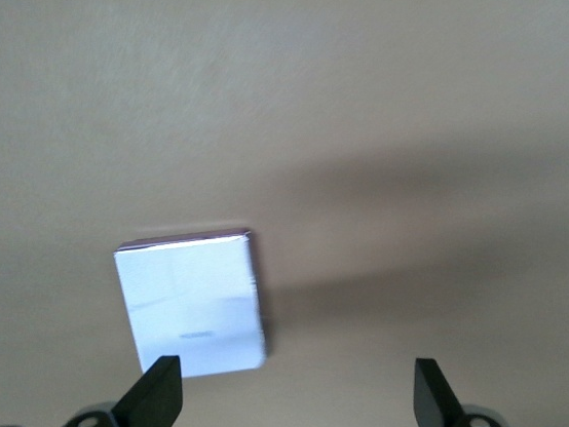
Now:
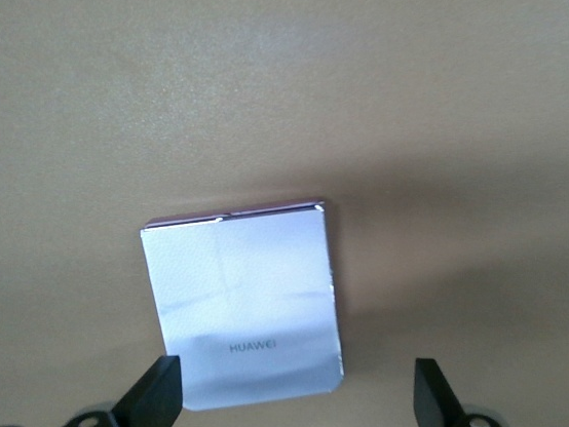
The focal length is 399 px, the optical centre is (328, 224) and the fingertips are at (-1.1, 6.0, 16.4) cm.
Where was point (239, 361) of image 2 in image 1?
[187, 345]
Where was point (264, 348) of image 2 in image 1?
[205, 336]
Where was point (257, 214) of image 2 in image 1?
[198, 241]
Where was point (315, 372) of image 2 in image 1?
[242, 354]
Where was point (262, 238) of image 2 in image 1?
[202, 259]
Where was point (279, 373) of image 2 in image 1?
[216, 354]
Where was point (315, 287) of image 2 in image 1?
[241, 294]
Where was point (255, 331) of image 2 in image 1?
[198, 324]
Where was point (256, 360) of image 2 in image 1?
[199, 345]
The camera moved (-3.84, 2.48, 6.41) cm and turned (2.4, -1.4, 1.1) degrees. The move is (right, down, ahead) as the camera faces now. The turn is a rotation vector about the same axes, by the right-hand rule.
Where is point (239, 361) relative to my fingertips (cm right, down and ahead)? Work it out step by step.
Match in image 1: (187, 345)
Lens distortion: small
Without the rotation = (187, 345) rotated by (-2.4, 1.4, -1.1) degrees = (199, 365)
Parallax in x = 199 - 239 = -40 px
Pixels from centre = 199 - 328 = -129 px
Depth = (focal length · move right - pixels from centre · move ahead) / parallax = (399 · (-3.84) - (-129) · 6.41) / (-40) = (-1532.16 - (-826.89)) / (-40) = -705.27 / (-40) = 17.6 cm
Right of the camera = (x - centre x) · depth / focal length = (239 - 328) · 17.6 / 399 = -3.9 cm
Down from the camera = (y - centre y) · depth / focal length = (361 - 224) · 17.6 / 399 = 6.0 cm
From the fingertips = (right, down, depth) - fingertips = (-3.9, 6.0, 17.6) - (-1.1, 6.0, 16.4) = (-2.8, 0.0, 1.2) cm
Between the fingers? maybe
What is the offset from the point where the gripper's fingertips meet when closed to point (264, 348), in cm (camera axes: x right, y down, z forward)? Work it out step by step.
Match in image 1: (205, 336)
Lens distortion: small
Without the rotation = (205, 336) rotated by (-2.4, 1.4, -1.1) degrees = (216, 356)
Parallax in x = 216 - 264 = -48 px
Pixels from centre = 216 - 328 = -112 px
Depth = (focal length · move right - pixels from centre · move ahead) / parallax = (399 · (-3.84) - (-112) · 6.41) / (-48) = (-1532.16 - (-717.92)) / (-48) = -814.24 / (-48) = 17.0 cm
Right of the camera = (x - centre x) · depth / focal length = (264 - 328) · 17.0 / 399 = -2.7 cm
Down from the camera = (y - centre y) · depth / focal length = (348 - 224) · 17.0 / 399 = 5.3 cm
From the fingertips = (right, down, depth) - fingertips = (-2.7, 5.3, 17.0) - (-1.1, 6.0, 16.4) = (-1.6, -0.7, 0.6) cm
Between the fingers? maybe
